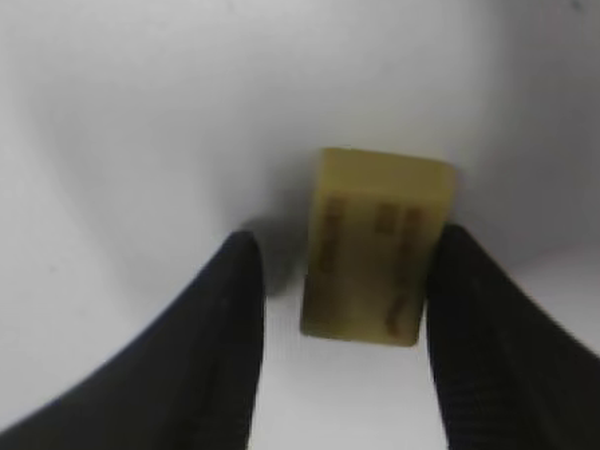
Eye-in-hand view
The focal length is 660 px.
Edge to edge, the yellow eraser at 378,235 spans 2 cm.
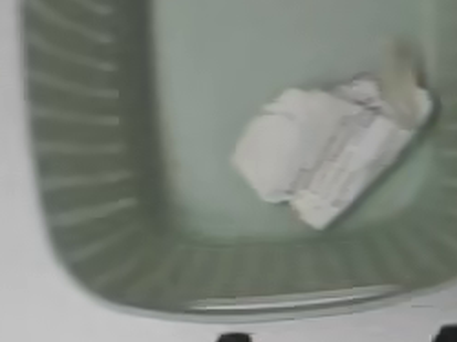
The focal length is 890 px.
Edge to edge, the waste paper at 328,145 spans 5 cm.
